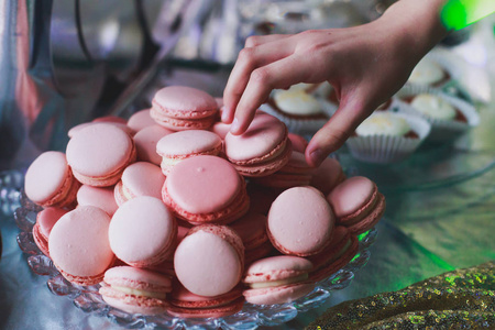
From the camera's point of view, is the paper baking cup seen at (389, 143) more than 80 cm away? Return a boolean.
False
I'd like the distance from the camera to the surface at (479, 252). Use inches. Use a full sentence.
The range from the camera to the surface at (479, 252) is 19.1 in.
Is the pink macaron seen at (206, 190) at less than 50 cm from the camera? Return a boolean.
True
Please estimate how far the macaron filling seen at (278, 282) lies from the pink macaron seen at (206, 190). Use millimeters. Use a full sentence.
The pink macaron seen at (206, 190) lies at a distance from the macaron filling seen at (278, 282) of about 62 mm.
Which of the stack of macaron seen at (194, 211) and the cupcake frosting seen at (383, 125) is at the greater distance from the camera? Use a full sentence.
Checking the stack of macaron seen at (194, 211) against the cupcake frosting seen at (383, 125), the farther from the camera turns out to be the cupcake frosting.
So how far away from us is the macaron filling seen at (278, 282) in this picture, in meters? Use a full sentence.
The macaron filling seen at (278, 282) appears at a camera distance of 0.353 m.
